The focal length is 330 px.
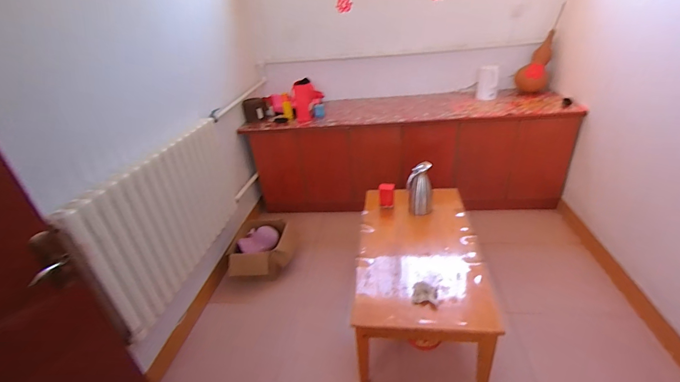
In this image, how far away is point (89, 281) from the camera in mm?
1127

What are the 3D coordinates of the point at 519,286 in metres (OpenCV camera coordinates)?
(1.114, 0.594, 2.062)

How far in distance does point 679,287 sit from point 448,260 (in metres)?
1.056

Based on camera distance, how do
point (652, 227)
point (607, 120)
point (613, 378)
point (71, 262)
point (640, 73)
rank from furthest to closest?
point (607, 120) > point (640, 73) > point (652, 227) > point (613, 378) > point (71, 262)

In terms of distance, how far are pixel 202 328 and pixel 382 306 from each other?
1.049m

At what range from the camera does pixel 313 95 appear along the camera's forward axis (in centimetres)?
255.2

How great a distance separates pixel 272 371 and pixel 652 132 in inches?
93.12

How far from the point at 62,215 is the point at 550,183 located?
283.2cm

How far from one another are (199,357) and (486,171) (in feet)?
7.383

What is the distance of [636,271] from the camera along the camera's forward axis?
1784 millimetres

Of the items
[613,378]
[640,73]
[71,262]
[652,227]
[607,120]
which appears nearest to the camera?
[71,262]

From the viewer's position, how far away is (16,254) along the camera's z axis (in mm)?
801

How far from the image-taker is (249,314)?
184.1 cm

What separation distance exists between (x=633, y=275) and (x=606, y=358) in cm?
55.6

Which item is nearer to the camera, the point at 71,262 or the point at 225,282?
the point at 71,262

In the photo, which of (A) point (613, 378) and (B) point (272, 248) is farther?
(B) point (272, 248)

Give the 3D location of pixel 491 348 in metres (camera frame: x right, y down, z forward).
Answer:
(0.611, 0.635, 1.338)

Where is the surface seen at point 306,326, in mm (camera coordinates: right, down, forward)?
(-172, 688, 1683)

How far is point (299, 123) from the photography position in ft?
8.141

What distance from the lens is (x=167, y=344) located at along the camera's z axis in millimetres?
1666

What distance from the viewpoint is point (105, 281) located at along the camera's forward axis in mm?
1191

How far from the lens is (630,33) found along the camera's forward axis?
1924mm

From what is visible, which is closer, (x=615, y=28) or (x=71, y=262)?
(x=71, y=262)
